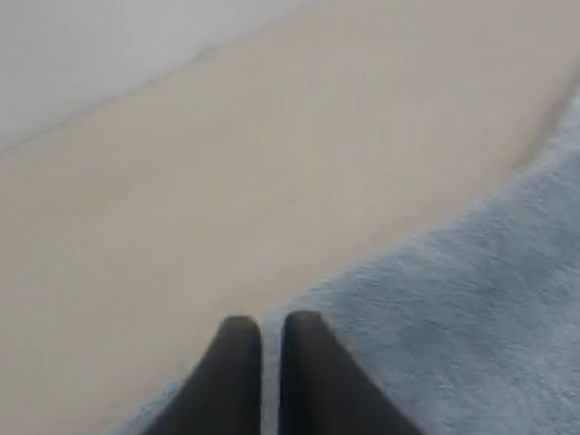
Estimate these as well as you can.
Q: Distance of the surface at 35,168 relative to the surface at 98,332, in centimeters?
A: The real-world distance between the surface at 98,332 and the surface at 35,168 is approximately 18.8 cm.
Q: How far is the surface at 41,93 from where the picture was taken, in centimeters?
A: In camera coordinates, the surface at 41,93 has a depth of 56.8 cm.
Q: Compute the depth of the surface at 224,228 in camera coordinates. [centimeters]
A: The camera sees the surface at 224,228 at a depth of 45.5 cm.
